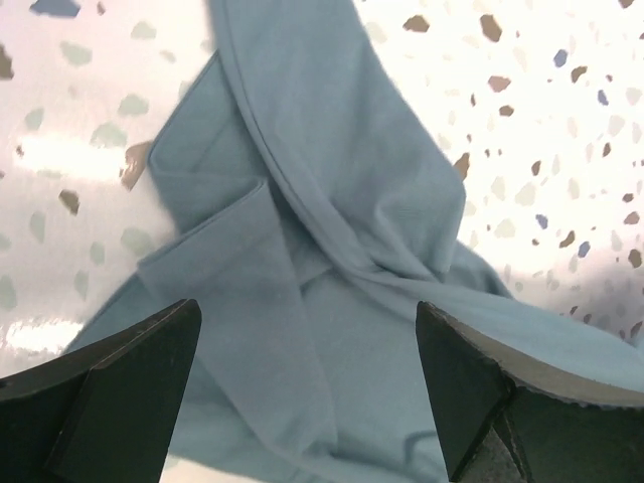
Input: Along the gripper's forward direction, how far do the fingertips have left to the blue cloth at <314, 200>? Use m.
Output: about 0.09m
